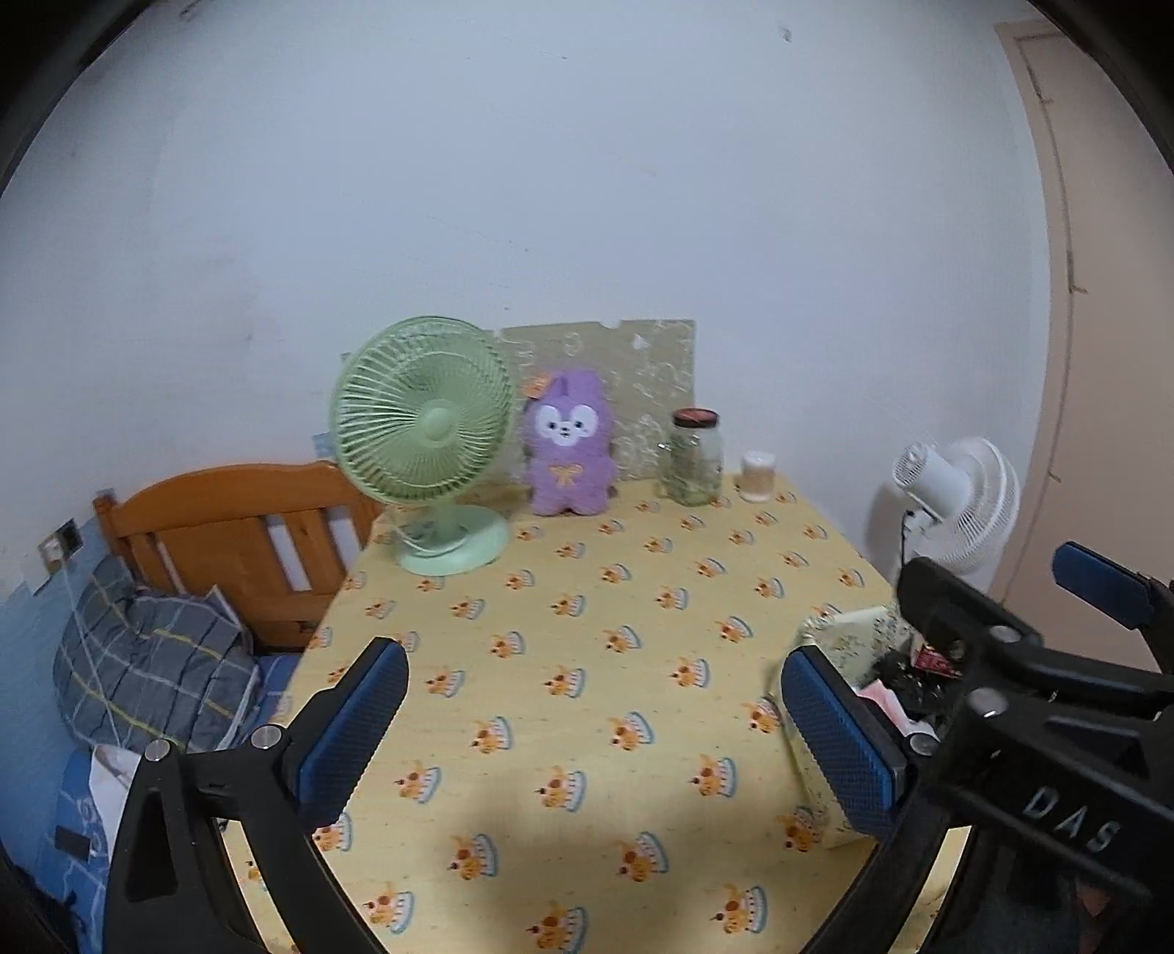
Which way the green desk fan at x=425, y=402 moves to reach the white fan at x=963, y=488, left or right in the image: right.
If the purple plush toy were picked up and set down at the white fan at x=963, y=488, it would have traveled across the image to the right.
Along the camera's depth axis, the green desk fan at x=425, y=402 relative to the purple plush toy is closer.
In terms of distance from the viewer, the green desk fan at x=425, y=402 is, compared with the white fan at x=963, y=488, closer.
